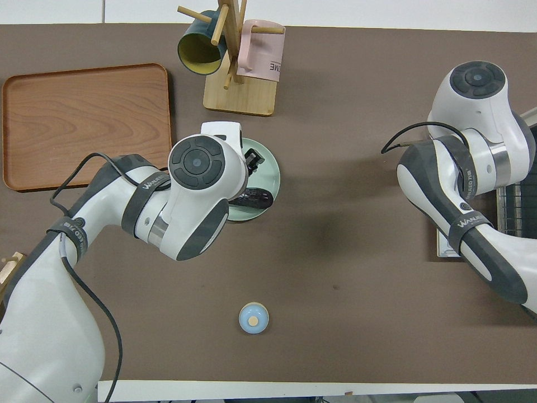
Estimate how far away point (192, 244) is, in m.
0.510
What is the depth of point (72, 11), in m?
0.890
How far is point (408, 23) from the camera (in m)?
0.888
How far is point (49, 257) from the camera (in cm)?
42.5
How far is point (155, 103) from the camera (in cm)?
86.5
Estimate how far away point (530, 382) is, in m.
0.816
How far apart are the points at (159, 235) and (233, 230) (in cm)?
34.3
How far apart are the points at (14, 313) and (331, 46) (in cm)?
79.7
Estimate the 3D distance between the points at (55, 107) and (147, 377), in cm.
63.5
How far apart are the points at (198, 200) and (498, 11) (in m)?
0.871
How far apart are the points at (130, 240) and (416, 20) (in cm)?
82.8
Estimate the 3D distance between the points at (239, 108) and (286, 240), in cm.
31.4
